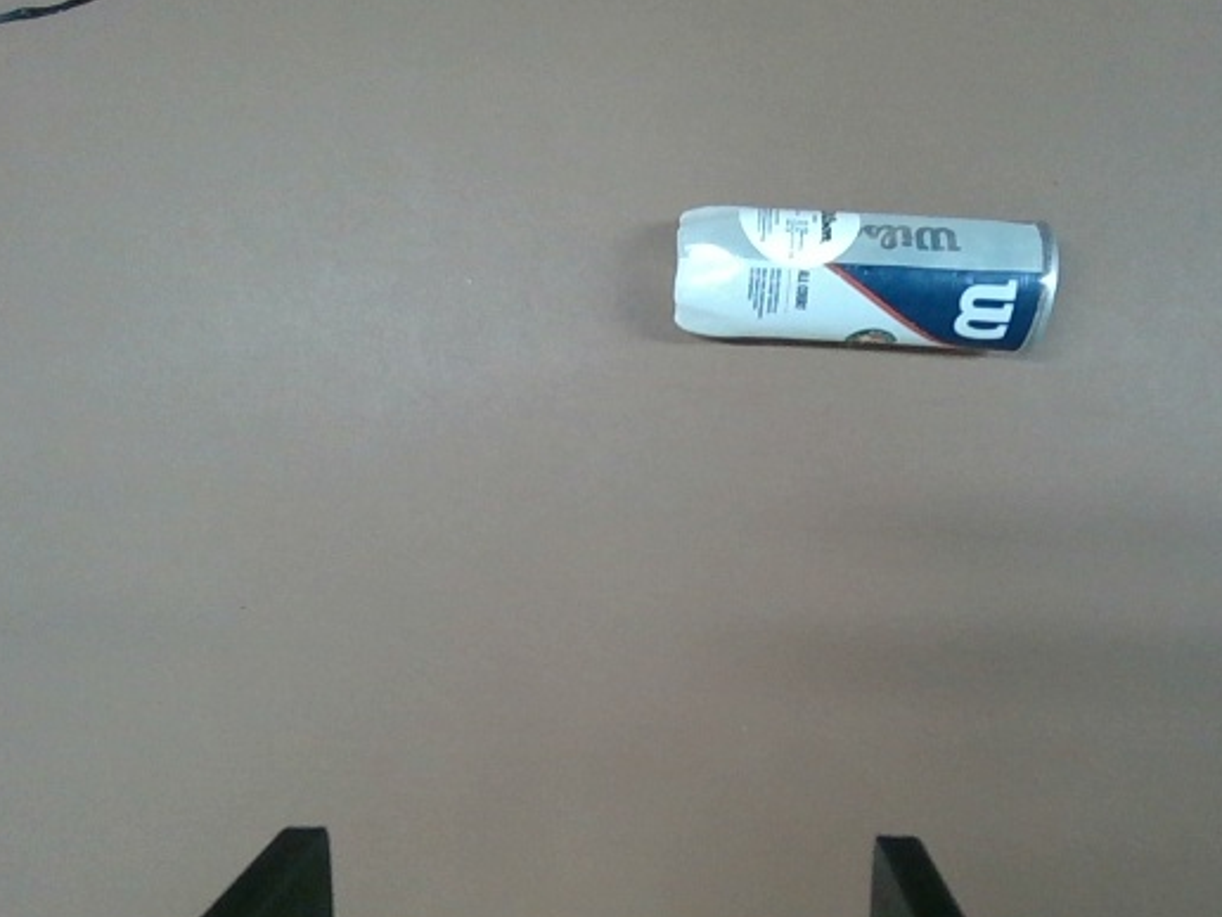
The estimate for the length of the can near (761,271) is 211 millimetres.
